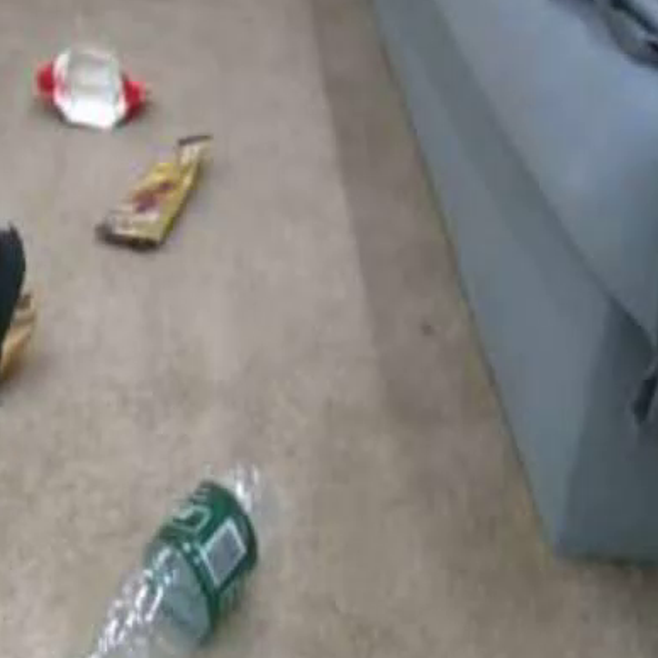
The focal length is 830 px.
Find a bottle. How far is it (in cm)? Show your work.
Location: (168, 597)
Endpoints: (124, 584), (205, 640)
Span in pixels = √((205 − 124)² + (640 − 584)²) = 98 px
Real span ≈ 6.3 cm
Distance from the camera = focal length × real span / span in pixels = 830 × 6.3 / 98 = 53.4 cm
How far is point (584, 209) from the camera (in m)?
0.548
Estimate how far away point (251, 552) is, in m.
0.580
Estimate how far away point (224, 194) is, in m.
1.044
